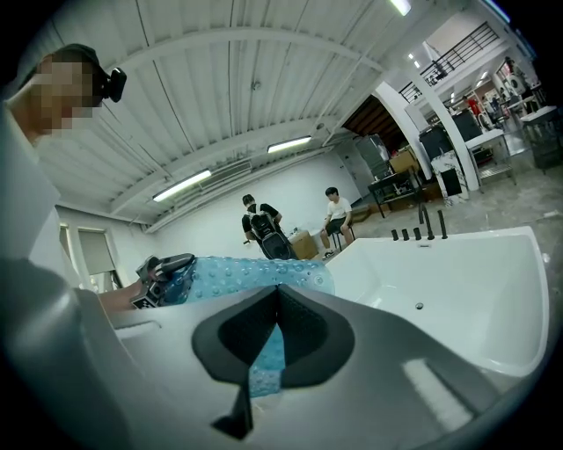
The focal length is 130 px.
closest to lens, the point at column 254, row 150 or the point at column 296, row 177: the point at column 254, row 150
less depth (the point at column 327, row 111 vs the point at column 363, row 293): the point at column 363, row 293
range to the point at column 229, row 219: 3.3 m
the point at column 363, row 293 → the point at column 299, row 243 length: 1.9 m
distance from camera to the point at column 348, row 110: 2.2 m
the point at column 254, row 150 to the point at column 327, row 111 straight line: 1.9 m
